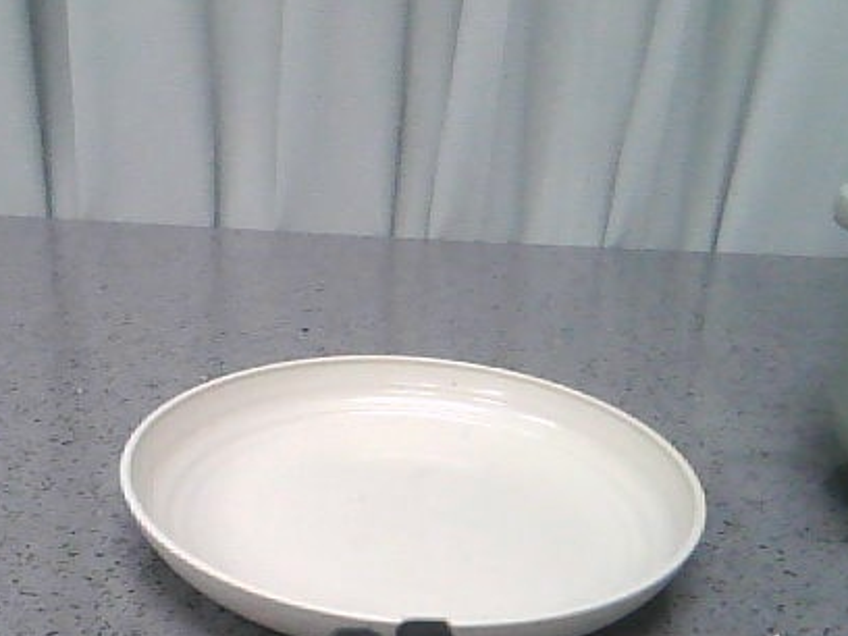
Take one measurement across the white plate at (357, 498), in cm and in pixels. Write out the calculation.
True size ≈ 18.5 cm
Opposite edges: (120, 480), (702, 526)
Apparent size = √((702 - 120)² + (526 - 480)²) = 584 px
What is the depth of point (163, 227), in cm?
74.2
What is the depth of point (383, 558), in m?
0.339
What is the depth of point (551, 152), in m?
0.751
